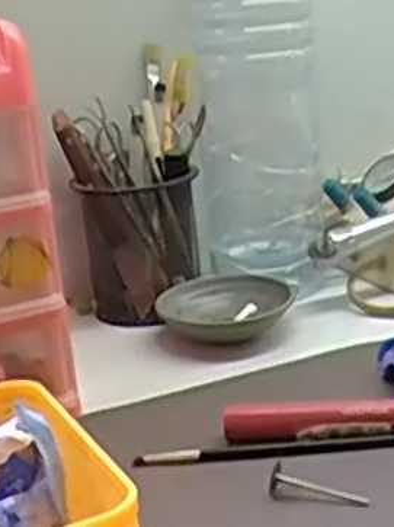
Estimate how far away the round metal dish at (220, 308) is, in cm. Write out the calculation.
Edges: (154, 305), (291, 305)
Actual size ≈ 9.0 cm
Apparent size = 291 - 154 = 137 px
Focal length ≈ 960 px
Depth = focal length * actual size / apparent size = 960 * 9.0 / 137 = 63.1 cm
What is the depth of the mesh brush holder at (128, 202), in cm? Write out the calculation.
Edges: (144, 46), (196, 276)
Actual size ≈ 16.5 cm
Apparent size = sqrt((196 - 144)^2 + (276 - 46)^2) = 236 px
Depth = focal length * actual size / apparent size = 960 * 16.5 / 236 = 67.1 cm
